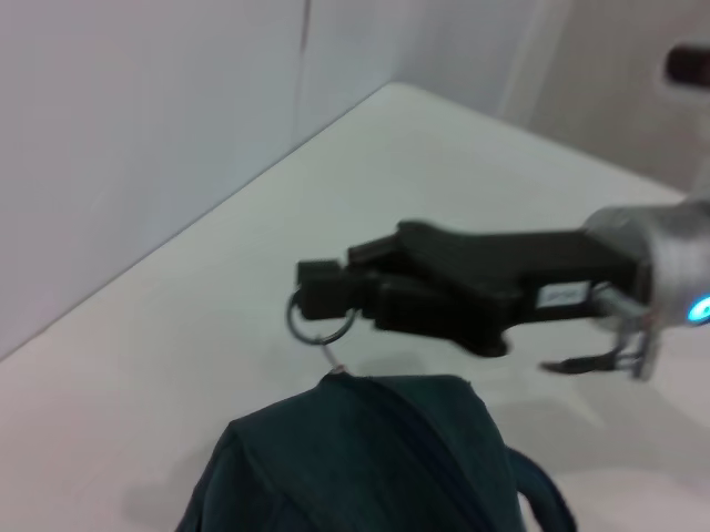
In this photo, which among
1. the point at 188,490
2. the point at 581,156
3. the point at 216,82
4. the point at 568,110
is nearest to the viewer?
the point at 188,490

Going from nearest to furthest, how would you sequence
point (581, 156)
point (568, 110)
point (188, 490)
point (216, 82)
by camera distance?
point (188, 490) < point (216, 82) < point (581, 156) < point (568, 110)

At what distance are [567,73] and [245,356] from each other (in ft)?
3.596

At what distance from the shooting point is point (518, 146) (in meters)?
0.719

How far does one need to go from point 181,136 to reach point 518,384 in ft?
0.989

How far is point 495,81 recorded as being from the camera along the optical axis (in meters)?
1.158

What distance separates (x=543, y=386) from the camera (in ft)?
1.614

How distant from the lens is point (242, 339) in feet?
1.583

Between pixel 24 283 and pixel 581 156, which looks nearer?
pixel 24 283

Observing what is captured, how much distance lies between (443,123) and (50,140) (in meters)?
0.446

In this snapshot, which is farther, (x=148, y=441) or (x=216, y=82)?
(x=216, y=82)

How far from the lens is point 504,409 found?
0.471 metres

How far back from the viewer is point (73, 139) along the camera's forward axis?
402 millimetres

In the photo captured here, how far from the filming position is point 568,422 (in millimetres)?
472

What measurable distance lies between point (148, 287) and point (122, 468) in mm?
147

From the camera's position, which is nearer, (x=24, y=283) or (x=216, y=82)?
(x=24, y=283)

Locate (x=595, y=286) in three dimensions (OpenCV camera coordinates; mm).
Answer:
(121, 9, 334)

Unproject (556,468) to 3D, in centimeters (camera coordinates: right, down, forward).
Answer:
(13.5, 13.0, 44.5)

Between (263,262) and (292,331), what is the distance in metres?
0.082

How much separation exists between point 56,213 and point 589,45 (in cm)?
114.6

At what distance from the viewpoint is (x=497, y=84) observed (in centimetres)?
117.9

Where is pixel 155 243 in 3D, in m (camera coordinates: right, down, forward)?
(-0.150, -0.020, 0.528)

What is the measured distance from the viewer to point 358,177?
64.0 cm
